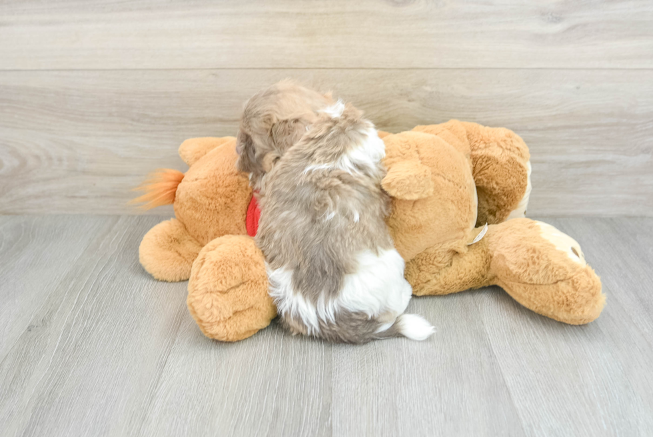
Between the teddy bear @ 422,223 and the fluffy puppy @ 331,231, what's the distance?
96 mm
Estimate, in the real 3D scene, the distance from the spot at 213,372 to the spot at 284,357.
65 mm
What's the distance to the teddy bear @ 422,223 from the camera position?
585 mm
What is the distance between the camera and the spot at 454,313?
622 mm
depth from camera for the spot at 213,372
556 mm
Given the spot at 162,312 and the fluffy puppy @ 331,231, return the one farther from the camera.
The spot at 162,312
